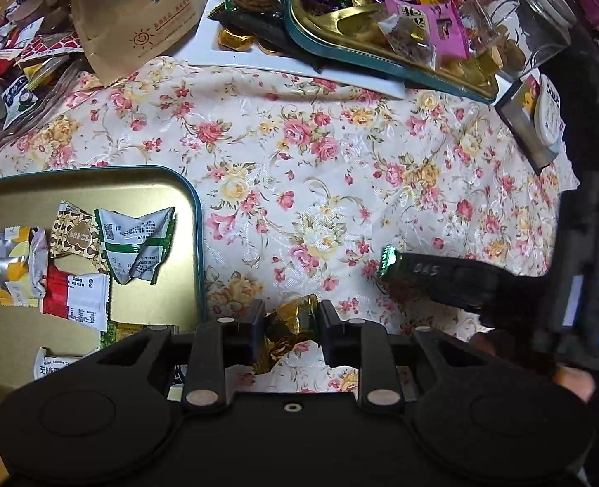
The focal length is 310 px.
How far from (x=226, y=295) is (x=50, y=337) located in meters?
0.18

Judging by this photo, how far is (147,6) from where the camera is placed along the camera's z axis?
195 mm

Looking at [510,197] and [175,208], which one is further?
[510,197]

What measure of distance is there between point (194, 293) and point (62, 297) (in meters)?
0.12

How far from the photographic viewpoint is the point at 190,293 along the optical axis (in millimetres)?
241

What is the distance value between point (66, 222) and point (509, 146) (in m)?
0.53

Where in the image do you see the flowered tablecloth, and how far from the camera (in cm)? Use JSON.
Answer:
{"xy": [332, 172], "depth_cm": 28.4}

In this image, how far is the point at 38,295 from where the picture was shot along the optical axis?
190 mm

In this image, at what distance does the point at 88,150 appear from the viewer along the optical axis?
227mm

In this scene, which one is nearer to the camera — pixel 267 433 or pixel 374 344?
pixel 267 433

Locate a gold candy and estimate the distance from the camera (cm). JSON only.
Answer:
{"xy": [287, 329], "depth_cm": 14.0}

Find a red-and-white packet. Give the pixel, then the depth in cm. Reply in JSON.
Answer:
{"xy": [74, 300], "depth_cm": 20.5}

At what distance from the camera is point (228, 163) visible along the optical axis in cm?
26.1

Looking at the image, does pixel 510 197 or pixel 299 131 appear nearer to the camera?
pixel 299 131

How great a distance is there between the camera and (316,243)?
0.27 metres

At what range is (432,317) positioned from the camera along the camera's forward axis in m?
0.29

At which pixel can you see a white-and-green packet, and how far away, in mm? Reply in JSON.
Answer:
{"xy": [138, 246], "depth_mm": 206}

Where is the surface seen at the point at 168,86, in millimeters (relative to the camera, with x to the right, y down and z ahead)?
(-115, -137, 227)

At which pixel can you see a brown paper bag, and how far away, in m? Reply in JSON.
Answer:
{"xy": [138, 20], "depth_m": 0.198}

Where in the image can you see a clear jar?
(539, 23)

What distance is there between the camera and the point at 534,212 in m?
0.35

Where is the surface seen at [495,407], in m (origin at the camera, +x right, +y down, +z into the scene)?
(0.043, 0.036, 0.050)

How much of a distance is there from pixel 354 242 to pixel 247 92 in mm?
174
